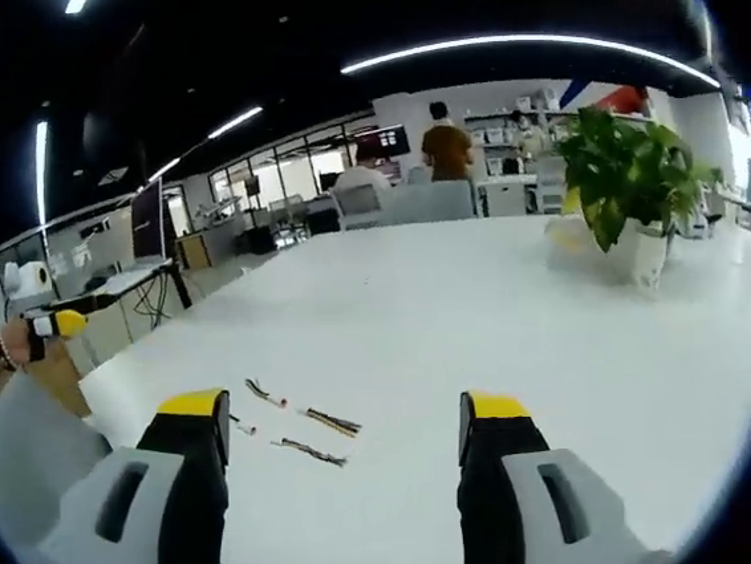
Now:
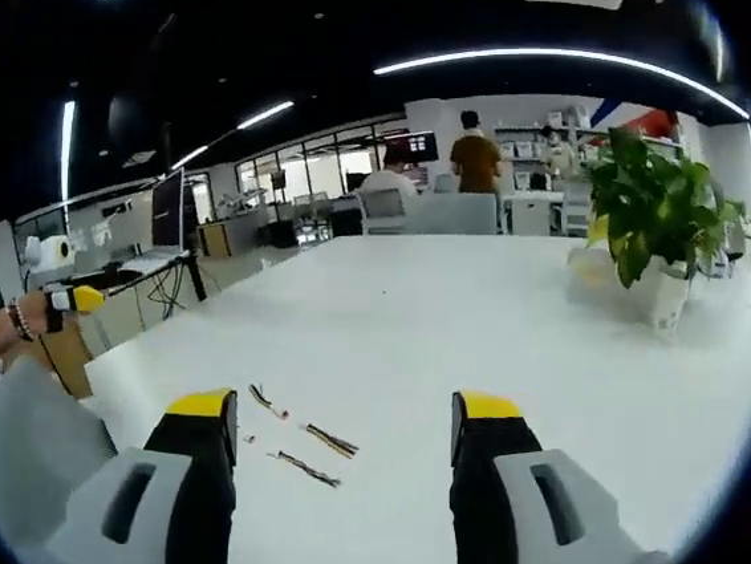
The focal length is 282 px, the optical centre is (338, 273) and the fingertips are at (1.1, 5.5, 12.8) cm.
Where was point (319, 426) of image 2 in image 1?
[318, 410]
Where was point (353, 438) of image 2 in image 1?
[354, 418]
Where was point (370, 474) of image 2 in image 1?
[375, 452]
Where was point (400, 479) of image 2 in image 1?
[405, 453]
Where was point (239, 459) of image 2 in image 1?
[232, 457]
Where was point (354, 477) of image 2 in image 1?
[359, 455]
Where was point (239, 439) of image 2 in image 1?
[234, 436]
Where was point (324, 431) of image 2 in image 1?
[324, 414]
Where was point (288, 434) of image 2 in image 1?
[289, 421]
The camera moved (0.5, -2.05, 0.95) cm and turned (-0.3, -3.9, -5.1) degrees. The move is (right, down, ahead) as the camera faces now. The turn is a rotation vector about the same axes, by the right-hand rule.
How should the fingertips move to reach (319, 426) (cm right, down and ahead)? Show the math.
Same point in image 1: (318, 410)
Lens distortion: too large to triangulate
Depth by eye ≈ 29.2 cm
Right of the camera ≈ -2.3 cm
Down from the camera ≈ 17.7 cm
Offset = (right, down, depth) − fingertips = (-2.3, 17.7, 29.2) − (1.1, 5.5, 12.8) = (-3.4, 12.2, 16.4) cm
Is that point where the fingertips would close? no
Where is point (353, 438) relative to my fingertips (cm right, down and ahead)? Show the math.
Same point in image 1: (354, 418)
Lens distortion: too large to triangulate
Depth by eye ≈ 26.8 cm
Right of the camera ≈ 1.6 cm
Down from the camera ≈ 17.8 cm
Offset = (right, down, depth) − fingertips = (1.6, 17.8, 26.8) − (1.1, 5.5, 12.8) = (0.5, 12.3, 14.0) cm
Is that point where the fingertips would close? no
